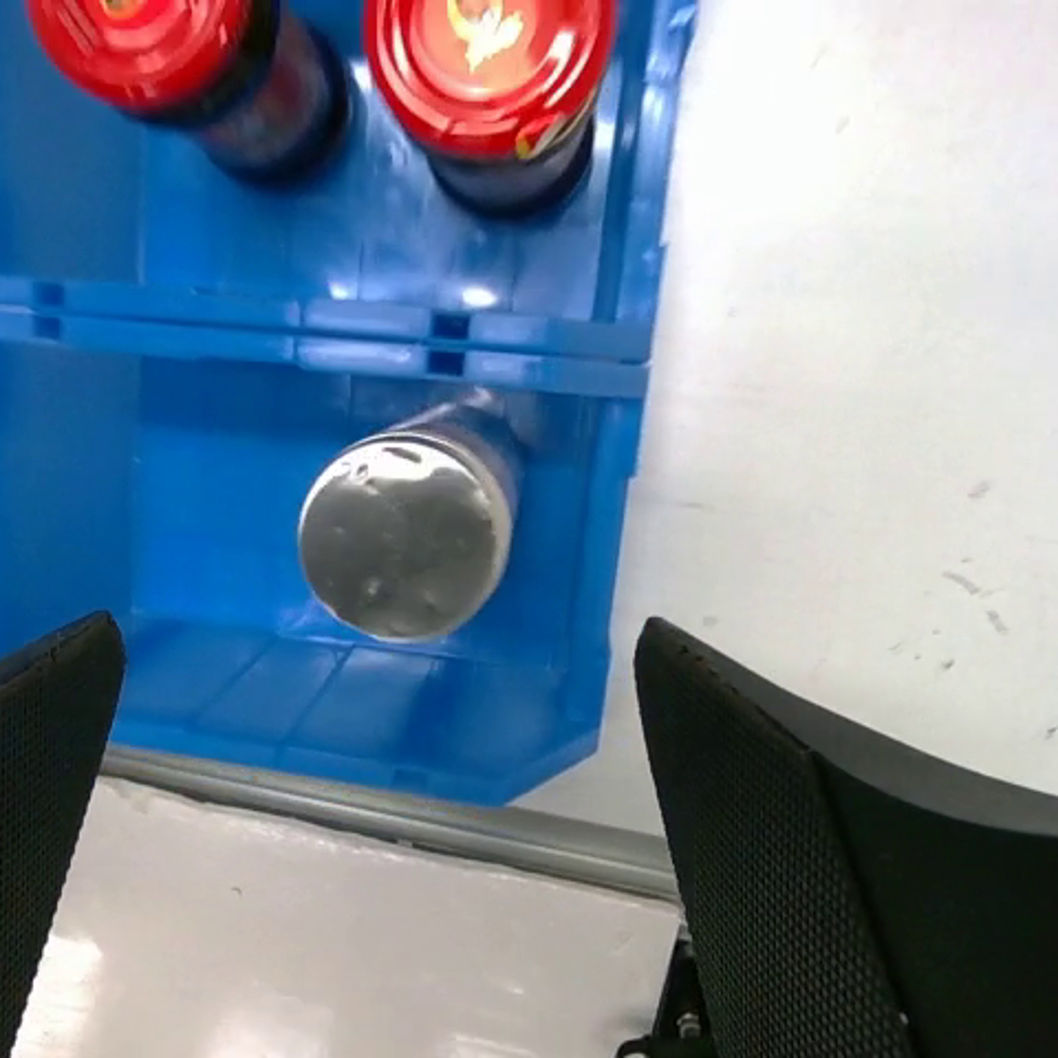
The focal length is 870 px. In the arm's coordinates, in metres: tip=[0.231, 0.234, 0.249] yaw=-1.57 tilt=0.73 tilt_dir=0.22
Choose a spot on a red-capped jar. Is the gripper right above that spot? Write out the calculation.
Red-capped jar: pixel (488, 82)
Where the gripper would land: (449, 547)
Gap right in the picture ~ 0.006 m
Gap up in the picture ~ 0.121 m
Picture right, in the arm's axes = (cos(yaw), sin(yaw)) = (cos(-1.57), sin(-1.57)) = (0.001, -1.000)
Picture up, in the arm's axes = (-sin(yaw), cos(yaw)) = (1.000, 0.001)
Move = gap right * picture right + gap up * picture up = 0.006 * (0.001, -1.000) + 0.121 * (1.000, 0.001) = (0.121, -0.006) m
Goal = tip + move = (0.231, 0.234) + (0.121, -0.006) = (0.352, 0.228) m
Distance to move = sqrt(0.121**2 + (-0.006)**2) = 0.121 m
Lined up (within 0.02 m)? 0.121 >= 0.02, so no
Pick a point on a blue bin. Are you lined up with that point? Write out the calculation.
Blue bin: pixel (139, 461)
Where the gripper would land: (449, 547)
Gap right in the picture ~ -0.168 m
Gap up in the picture ~ 0.006 m
Picture right, in the arm's axes = (cos(yaw), sin(yaw)) = (cos(-1.57), sin(-1.57)) = (0.001, -1.000)
Picture up, in the arm's axes = (-sin(yaw), cos(yaw)) = (1.000, 0.001)
Move = gap right * picture right + gap up * picture up = -0.168 * (0.001, -1.000) + 0.006 * (1.000, 0.001) = (0.006, 0.168) m
Goal = tip + move = (0.231, 0.234) + (0.006, 0.168) = (0.237, 0.402) m
Distance to move = sqrt(0.006**2 + 0.168**2) = 0.168 m
Lined up (within 0.02 m)? 0.168 >= 0.02, so no
